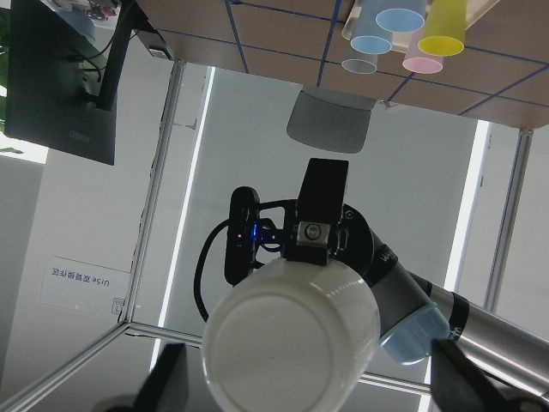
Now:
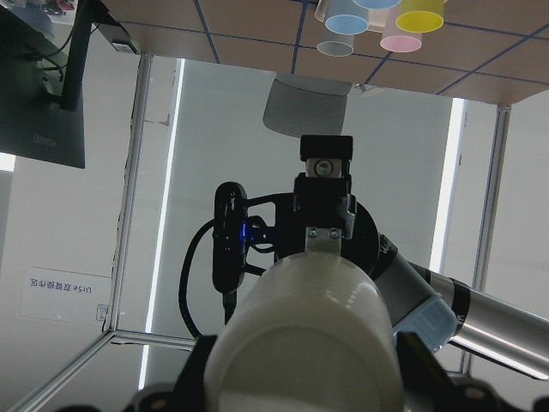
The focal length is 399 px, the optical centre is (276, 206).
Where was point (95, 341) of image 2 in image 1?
[110, 331]
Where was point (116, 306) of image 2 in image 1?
[132, 299]
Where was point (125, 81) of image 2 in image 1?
[157, 84]
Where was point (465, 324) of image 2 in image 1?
[462, 336]
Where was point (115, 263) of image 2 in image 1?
[135, 257]
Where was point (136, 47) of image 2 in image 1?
[171, 54]
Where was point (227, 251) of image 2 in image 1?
[239, 247]
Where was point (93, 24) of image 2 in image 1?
[133, 30]
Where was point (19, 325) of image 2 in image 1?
[38, 312]
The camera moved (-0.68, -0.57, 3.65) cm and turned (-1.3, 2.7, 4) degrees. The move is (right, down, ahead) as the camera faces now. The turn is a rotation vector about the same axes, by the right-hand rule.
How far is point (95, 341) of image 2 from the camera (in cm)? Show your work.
In image 1: (110, 331)
Lens distortion: small
With the camera's turn undone = (110, 331) rotated by (1.3, -2.7, -4) degrees = (98, 336)
Parallax in y = 336 − 341 = -5 px, too small to triangulate
Depth by eye ≈ 116.8 cm
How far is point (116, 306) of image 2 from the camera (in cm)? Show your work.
In image 1: (132, 299)
Lens distortion: small
With the camera's turn undone = (132, 299) rotated by (1.3, -2.7, -4) degrees = (118, 302)
Parallax in y = 302 − 306 = -4 px, too small to triangulate
Depth by eye ≈ 125.0 cm
